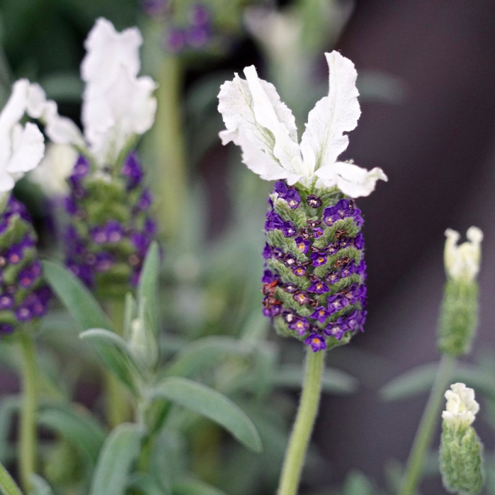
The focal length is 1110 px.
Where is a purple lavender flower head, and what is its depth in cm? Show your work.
Position in the image: (307, 201)
Edges: (255, 67), (329, 347)
Size in pixels = √((329 − 255)² + (347 − 67)²) = 290 px
Real size ≈ 3.9 cm
Distance from the camera = focal length × real size / size in pixels = 1110 × 3.9 / 290 = 14.9 cm
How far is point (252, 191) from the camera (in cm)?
26.5
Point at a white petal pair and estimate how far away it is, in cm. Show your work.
Position in the image: (281, 131)
Edges: (220, 101), (386, 177)
Size in pixels = √((386 − 220)² + (177 − 101)²) = 183 px
Real size ≈ 2.5 cm
Distance from the camera = focal length × real size / size in pixels = 1110 × 2.5 / 183 = 15.2 cm
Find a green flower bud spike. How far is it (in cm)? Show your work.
Position in the image: (459, 292)
Edges: (454, 355), (470, 227)
Size in pixels = √((470 − 454)² + (355 − 227)²) = 129 px
Real size ≈ 2.1 cm
Distance from the camera = focal length × real size / size in pixels = 1110 × 2.1 / 129 = 18.1 cm
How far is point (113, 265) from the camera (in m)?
0.189
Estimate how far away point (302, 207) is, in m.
0.150
